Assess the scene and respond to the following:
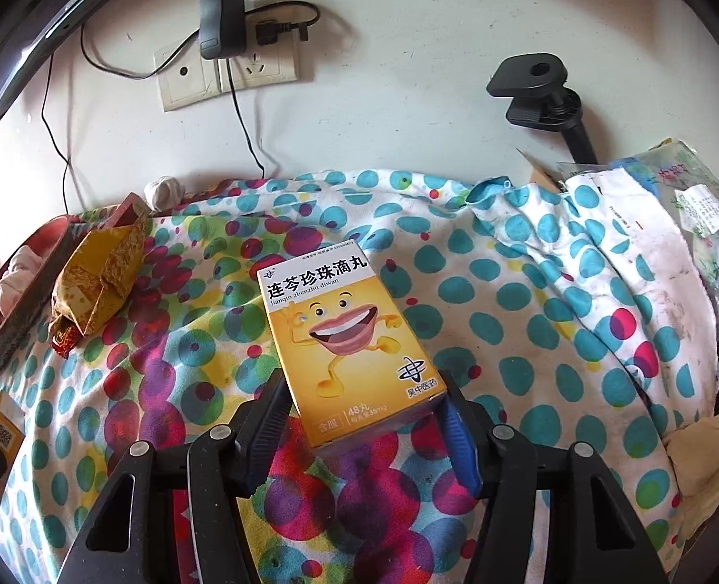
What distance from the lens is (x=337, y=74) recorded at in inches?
9.07

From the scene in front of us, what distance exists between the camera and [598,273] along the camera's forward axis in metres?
0.15

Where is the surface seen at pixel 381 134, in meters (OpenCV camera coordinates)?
(0.023, -0.166, 0.275)

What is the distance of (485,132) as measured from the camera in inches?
10.15

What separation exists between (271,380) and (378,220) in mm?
157

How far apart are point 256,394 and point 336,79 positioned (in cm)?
28.2

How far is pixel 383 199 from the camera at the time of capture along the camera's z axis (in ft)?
0.80

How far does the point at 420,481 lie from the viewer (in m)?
0.10

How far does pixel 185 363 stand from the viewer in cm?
14.5

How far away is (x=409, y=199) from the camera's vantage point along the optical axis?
9.27 inches

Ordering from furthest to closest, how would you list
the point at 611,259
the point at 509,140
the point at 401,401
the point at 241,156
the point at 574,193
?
1. the point at 241,156
2. the point at 509,140
3. the point at 574,193
4. the point at 611,259
5. the point at 401,401

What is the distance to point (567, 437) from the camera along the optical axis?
0.353 ft

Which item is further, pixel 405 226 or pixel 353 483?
pixel 405 226

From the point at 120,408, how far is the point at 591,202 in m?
0.38

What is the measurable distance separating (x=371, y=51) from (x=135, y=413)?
0.34 meters

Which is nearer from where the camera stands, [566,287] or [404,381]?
[404,381]

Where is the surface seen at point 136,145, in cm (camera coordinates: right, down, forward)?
(-29.8, -19.9, 27.0)

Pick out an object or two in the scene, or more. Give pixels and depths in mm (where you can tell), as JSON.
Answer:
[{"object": "black clamp", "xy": [538, 92], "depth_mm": 158}, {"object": "plugged charger", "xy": [222, 27]}]
